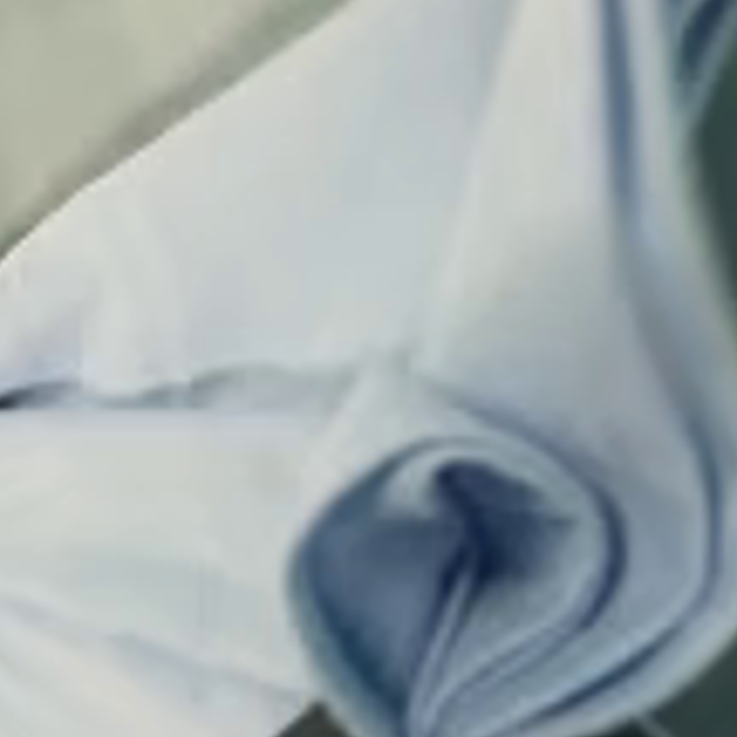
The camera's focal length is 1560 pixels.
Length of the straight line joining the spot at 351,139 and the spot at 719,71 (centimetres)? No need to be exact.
7 centimeters
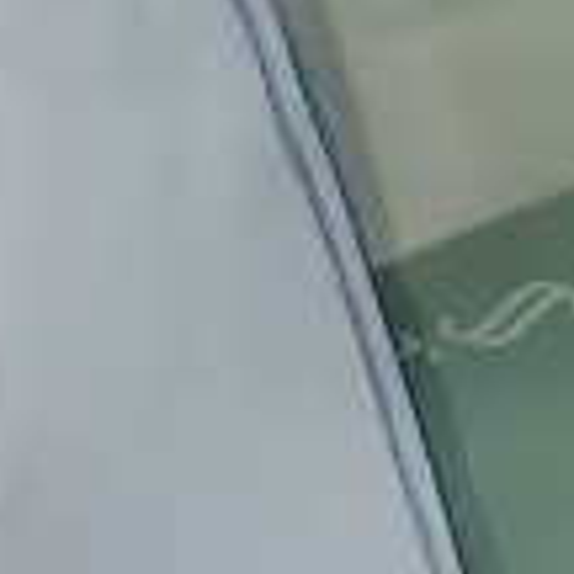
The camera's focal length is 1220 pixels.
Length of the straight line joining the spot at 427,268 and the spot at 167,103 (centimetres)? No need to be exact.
8 centimeters
